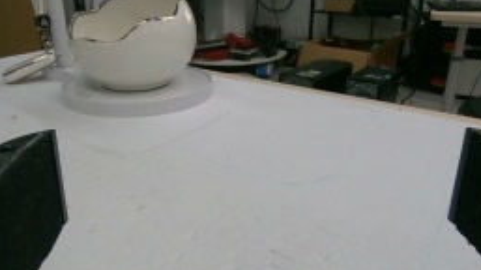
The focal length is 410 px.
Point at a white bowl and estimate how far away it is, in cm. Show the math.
Pixel: (135, 36)
Endpoints: (74, 59), (193, 24)
Size in the image = √((193 - 74)² + (59 - 24)²) = 124 px
Physical size ≈ 12.5 cm
Distance from the camera = focal length · physical size / size in the image = 410 · 12.5 / 124 = 41.3 cm
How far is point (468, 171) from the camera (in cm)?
8.6
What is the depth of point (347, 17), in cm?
313.9
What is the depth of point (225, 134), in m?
0.350
